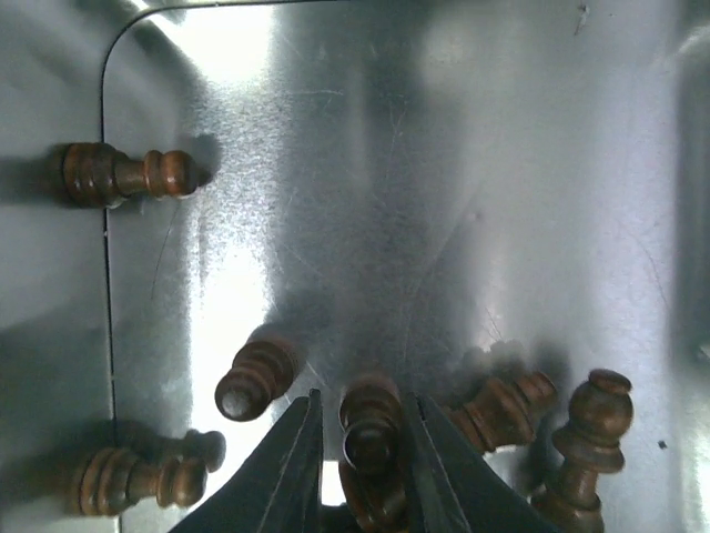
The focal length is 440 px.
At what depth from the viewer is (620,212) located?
108 mm

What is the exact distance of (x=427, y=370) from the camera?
0.370 feet

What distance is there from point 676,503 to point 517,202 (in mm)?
88

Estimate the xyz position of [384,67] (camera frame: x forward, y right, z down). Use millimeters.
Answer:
(109, 9, -50)

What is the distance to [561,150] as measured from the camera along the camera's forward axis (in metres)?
0.108

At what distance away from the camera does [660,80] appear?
10.5 cm

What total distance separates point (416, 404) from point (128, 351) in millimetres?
79

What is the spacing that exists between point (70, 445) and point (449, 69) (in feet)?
0.419

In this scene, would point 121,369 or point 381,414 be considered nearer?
point 381,414

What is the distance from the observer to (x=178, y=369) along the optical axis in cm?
11.6

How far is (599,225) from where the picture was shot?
10.8 cm

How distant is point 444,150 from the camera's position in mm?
109

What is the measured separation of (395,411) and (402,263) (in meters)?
0.036

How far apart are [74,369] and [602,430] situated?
0.393 feet

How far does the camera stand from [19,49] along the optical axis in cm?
8.3

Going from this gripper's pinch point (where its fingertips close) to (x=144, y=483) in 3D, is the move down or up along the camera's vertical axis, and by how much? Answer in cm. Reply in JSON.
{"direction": "down", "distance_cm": 1.9}

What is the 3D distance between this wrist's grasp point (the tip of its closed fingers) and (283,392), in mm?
21

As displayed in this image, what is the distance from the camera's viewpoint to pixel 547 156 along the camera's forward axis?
0.355 ft

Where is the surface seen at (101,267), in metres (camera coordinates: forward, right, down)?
(0.112, -0.065, 0.000)

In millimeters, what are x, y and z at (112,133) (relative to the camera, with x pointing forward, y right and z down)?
(111, -62, -35)

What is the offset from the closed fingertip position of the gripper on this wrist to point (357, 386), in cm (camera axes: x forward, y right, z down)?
(1.6, -0.1, -0.3)

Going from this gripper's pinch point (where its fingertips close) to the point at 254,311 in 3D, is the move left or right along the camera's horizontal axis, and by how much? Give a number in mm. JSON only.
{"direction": "left", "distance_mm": 28}

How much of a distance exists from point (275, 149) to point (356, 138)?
0.021 meters
